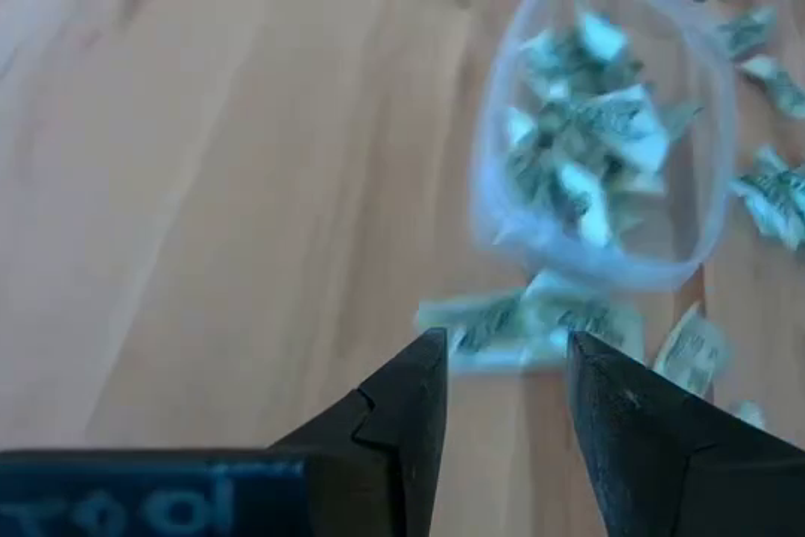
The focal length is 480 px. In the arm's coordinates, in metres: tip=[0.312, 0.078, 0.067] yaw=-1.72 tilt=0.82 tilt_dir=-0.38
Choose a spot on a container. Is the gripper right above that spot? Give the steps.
Container: pixel (601, 149)
Going straight down, the gripper lands at: (452, 411)
Gap right in the image: about 0.057 m
Gap up in the image: about 0.105 m
Image right, in the arm's axes = (cos(yaw), sin(yaw)) = (cos(-1.72), sin(-1.72)) = (-0.149, -0.989)
Image up, in the arm's axes = (-sin(yaw), cos(yaw)) = (0.989, -0.149)
Move = gap right * image right + gap up * image up = 0.057 * (-0.149, -0.989) + 0.105 * (0.989, -0.149) = (0.095, -0.072) m
New position = tip + move = (0.312, 0.078) + (0.095, -0.072) = (0.407, 0.006) m
Length of the move = sqrt(0.095^2 + (-0.072)^2) = 0.119 m
Lined up (within 0.02 m)? 0.119 >= 0.02, so no
